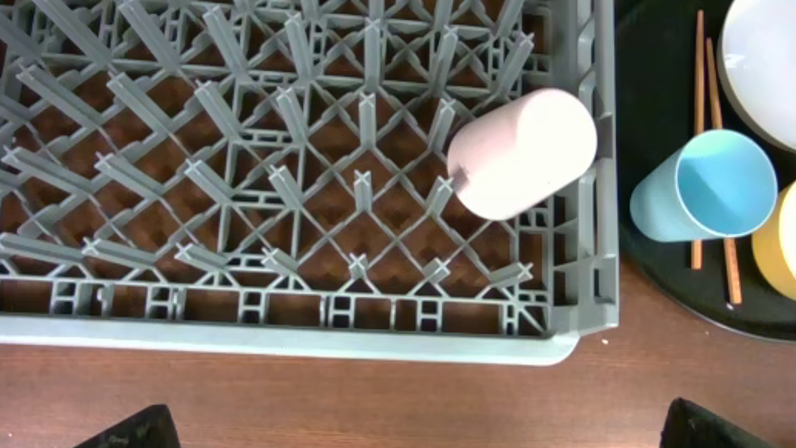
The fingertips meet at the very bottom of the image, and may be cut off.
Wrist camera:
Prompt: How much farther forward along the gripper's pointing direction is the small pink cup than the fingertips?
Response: 8.6 inches

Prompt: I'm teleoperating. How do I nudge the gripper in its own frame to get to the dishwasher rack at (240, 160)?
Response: 5.7 inches left, then 1.4 inches down, then 12.2 inches forward

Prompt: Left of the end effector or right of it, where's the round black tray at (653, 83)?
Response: Right

